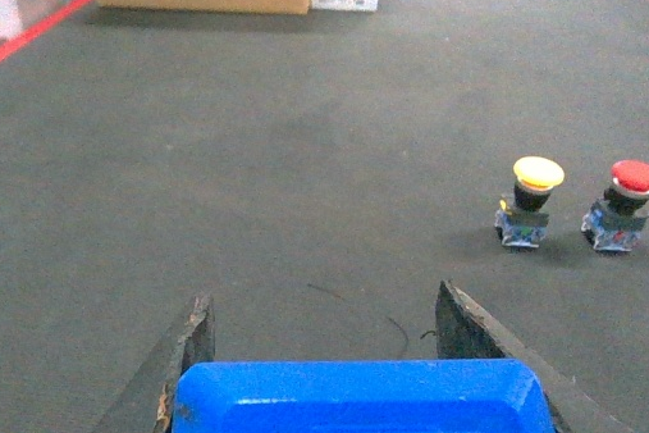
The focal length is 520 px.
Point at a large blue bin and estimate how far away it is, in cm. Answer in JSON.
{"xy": [389, 425], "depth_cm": 6.1}
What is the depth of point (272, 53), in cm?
89.6
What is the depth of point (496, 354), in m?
0.07
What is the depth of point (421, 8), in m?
1.11
